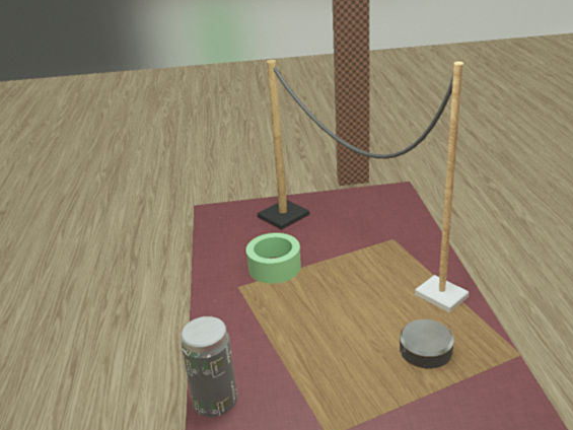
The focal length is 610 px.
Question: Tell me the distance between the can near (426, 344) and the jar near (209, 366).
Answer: 0.34 meters

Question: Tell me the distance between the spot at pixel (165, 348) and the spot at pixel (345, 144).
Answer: 1.37 meters

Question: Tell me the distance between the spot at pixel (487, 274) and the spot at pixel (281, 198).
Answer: 1.42 meters

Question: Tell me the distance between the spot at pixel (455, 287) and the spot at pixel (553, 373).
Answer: 1.13 meters

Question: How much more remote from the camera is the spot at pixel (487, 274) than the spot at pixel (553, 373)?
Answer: 0.48 meters

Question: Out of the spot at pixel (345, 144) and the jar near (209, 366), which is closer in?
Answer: The jar near (209, 366)

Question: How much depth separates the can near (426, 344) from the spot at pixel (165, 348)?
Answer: 1.28 meters

